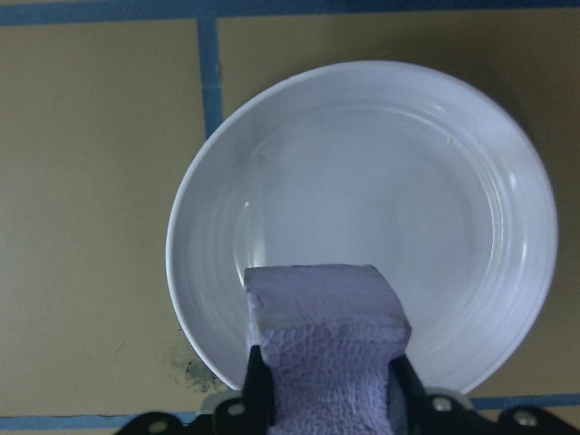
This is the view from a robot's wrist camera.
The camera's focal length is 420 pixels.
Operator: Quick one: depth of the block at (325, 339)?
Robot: 13.6 cm
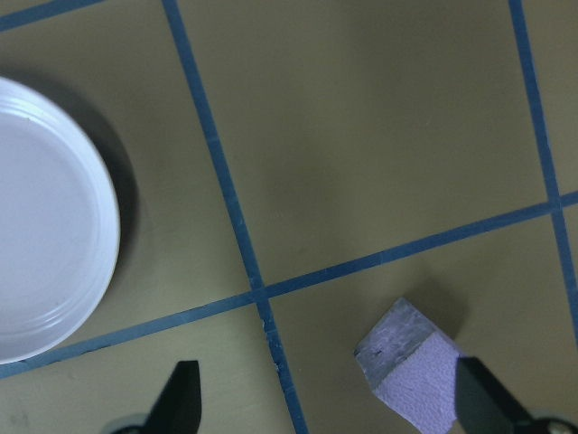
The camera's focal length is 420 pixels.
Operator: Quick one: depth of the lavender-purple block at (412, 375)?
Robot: 26.9 cm
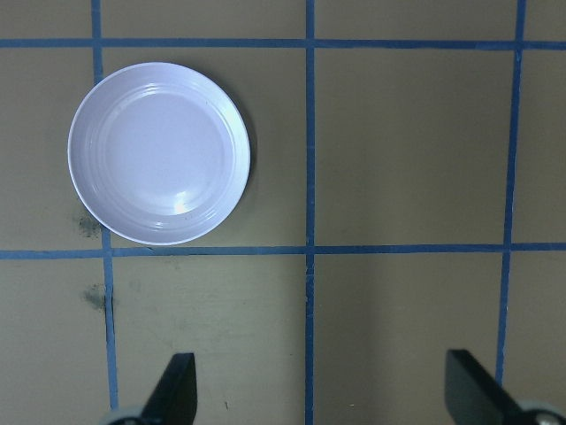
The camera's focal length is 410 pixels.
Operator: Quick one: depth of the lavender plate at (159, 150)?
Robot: 47.1 cm
